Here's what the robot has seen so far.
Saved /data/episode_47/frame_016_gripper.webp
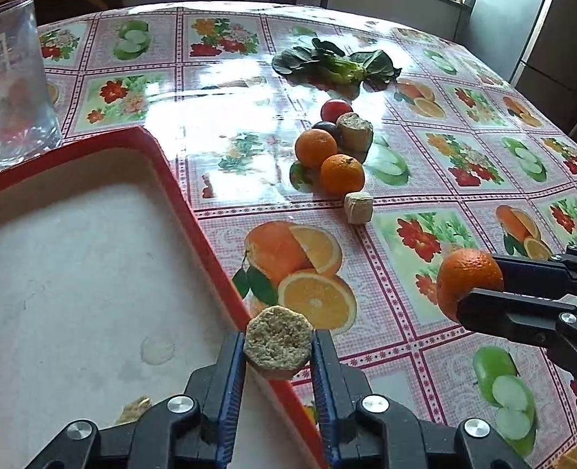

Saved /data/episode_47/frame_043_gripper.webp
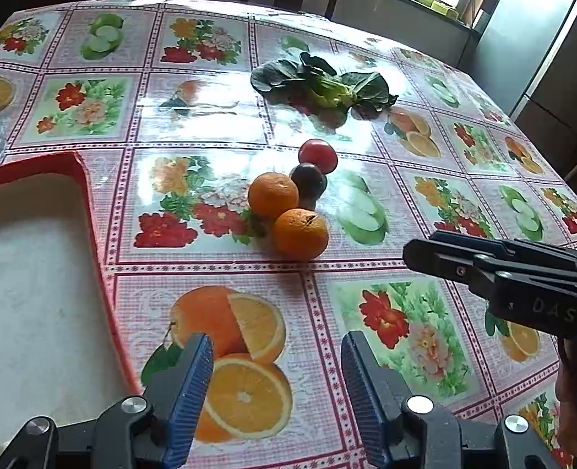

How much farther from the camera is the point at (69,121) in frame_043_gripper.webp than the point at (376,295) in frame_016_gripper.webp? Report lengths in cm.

4.2 cm

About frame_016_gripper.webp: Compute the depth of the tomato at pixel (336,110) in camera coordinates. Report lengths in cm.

about 31.3 cm

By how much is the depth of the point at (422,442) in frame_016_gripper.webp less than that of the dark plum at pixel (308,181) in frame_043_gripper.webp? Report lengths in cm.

19.3 cm

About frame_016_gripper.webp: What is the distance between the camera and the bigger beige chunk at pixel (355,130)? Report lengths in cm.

about 29.5 cm

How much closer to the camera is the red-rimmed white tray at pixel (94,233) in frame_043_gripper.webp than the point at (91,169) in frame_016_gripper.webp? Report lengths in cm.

7.2 cm

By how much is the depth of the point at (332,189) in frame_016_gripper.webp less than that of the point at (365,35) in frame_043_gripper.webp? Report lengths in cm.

23.9 cm

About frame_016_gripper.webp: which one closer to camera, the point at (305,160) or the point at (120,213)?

the point at (120,213)

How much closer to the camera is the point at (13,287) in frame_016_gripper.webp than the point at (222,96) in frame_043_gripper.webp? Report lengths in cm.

15.6 cm

